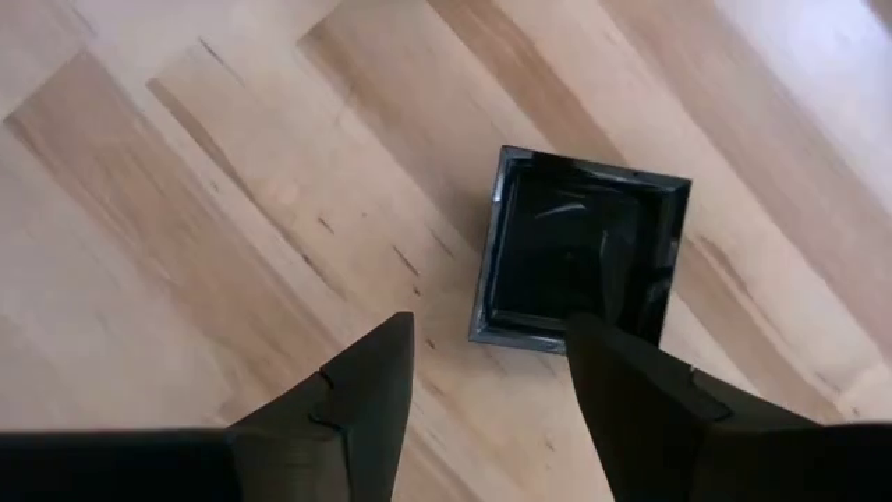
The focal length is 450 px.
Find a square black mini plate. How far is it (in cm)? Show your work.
Pixel: (579, 251)
Endpoints: (561, 354), (596, 162)
Span in the image = sqrt((596 - 561)^2 + (354 - 162)^2) = 195 px
Physical span ≈ 6.3 cm
Depth = focal length * physical span / span in the image = 450 * 6.3 / 195 = 14.5 cm
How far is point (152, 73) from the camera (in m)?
0.149
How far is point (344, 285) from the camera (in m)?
0.156
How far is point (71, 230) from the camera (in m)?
0.151
